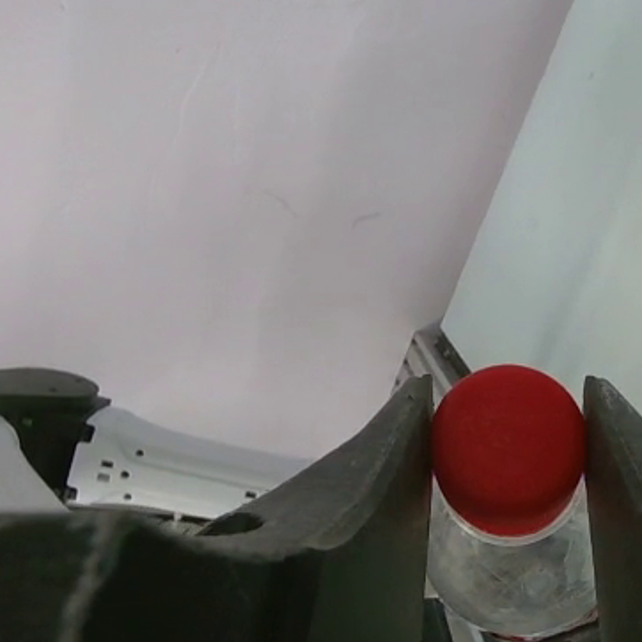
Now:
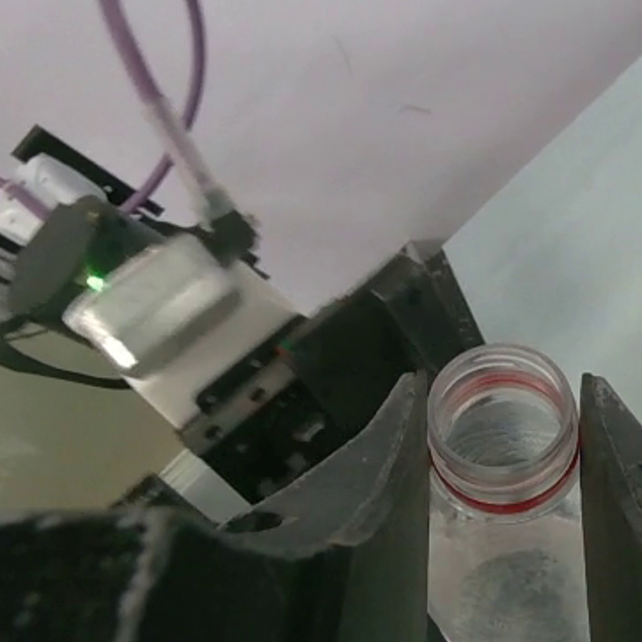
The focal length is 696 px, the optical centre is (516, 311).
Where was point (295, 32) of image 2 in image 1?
[231, 201]
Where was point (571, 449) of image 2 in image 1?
moved
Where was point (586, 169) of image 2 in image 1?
[527, 207]
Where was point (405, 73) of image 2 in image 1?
[340, 191]
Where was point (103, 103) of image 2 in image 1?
[103, 330]
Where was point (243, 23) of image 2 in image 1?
[185, 214]
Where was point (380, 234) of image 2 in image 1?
[385, 336]
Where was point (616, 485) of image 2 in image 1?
on the gripper
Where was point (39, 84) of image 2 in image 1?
[48, 337]
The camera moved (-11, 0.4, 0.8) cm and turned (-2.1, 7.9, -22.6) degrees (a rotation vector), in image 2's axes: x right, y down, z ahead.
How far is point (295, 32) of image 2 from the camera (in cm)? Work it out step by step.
Same point in image 1: (231, 201)
Lens distortion: small
Without the rotation = (231, 201) rotated by (2.1, -7.9, 22.6) degrees = (187, 39)
Shift in x = 187 - 295 = -108 px
Pixels from centre = 187 - 516 = -329 px
Depth = (focal length * move right - pixels from centre * move ahead) / shift = (696 * (-11) - (-329) * 0.8) / (-108) = (-7656 - (-263.2)) / (-108) = -7392.8 / (-108) = 68.5 cm
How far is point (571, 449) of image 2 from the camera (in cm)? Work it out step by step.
Same point in image 1: it moved, so can't triangulate
Depth: about 14.6 cm
